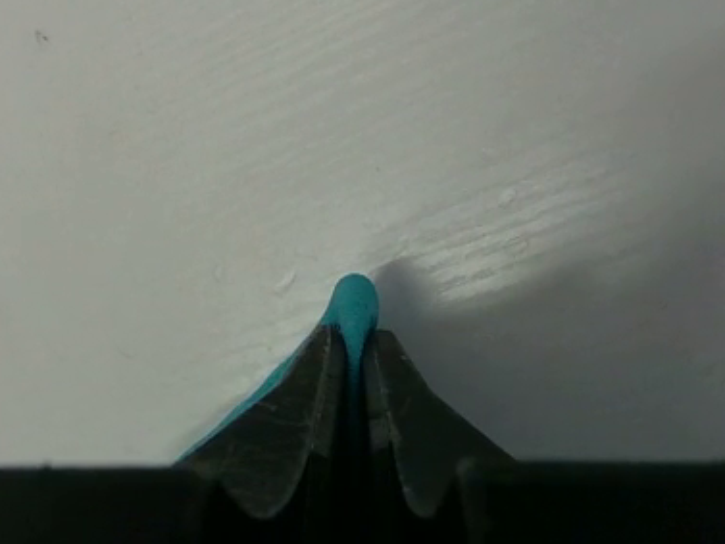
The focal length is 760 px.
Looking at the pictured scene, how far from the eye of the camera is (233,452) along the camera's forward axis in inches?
3.32

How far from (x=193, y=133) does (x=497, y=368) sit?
0.280 ft

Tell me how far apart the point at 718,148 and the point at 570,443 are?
0.198ft

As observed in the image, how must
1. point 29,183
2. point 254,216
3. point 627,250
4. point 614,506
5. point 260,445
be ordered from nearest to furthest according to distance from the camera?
point 614,506 → point 260,445 → point 627,250 → point 254,216 → point 29,183

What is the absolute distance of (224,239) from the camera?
0.170m

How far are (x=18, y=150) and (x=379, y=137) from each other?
0.098 m

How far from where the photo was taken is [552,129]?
5.64 inches

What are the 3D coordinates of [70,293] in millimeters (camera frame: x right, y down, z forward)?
(-72, 5, 187)

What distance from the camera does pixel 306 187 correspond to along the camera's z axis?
0.162 meters

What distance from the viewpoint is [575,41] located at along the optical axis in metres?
0.141

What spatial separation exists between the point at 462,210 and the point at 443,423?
66 millimetres

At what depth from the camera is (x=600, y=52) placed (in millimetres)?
139

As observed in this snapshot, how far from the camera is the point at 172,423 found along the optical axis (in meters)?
0.178

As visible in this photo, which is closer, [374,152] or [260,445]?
[260,445]

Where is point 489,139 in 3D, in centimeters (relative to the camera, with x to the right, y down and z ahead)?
(2.5, -2.6, 14.8)

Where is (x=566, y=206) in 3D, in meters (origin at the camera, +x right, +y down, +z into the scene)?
(0.039, -0.012, 0.143)

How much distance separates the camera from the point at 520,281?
147 mm

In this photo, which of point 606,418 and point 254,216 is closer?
point 606,418

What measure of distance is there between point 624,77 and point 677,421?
0.064m

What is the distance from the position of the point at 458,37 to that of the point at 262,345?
0.077m

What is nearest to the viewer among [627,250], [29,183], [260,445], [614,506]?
[614,506]

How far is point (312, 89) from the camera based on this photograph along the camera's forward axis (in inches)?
6.33

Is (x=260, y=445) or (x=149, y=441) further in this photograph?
(x=149, y=441)
